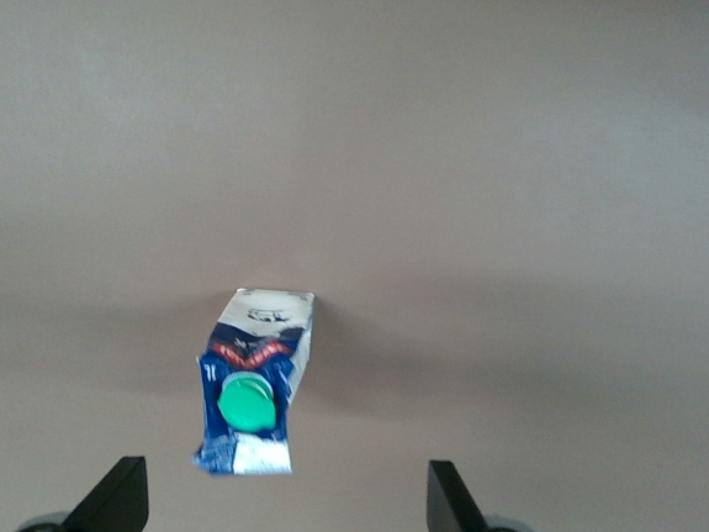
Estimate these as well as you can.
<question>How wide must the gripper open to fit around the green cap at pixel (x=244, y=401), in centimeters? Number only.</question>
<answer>3.3</answer>
